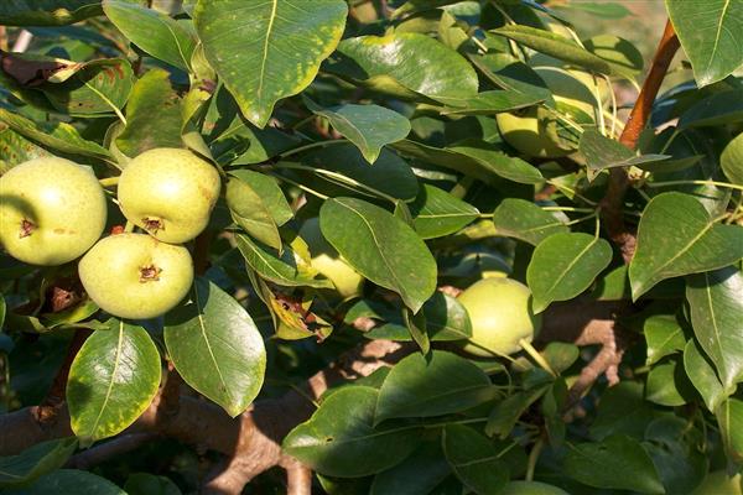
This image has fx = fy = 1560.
Along the viewing direction, how far away is the twig seen at (630, 142) (millimetres)? Answer: ~818 mm
Compute the depth of the leaf seen at (399, 74) in camera coordinates. I need it in millimetres. Answer: ~794 mm
Give me the depth of the green pear seen at (136, 275). I need it in millimetres. Answer: ~681 mm
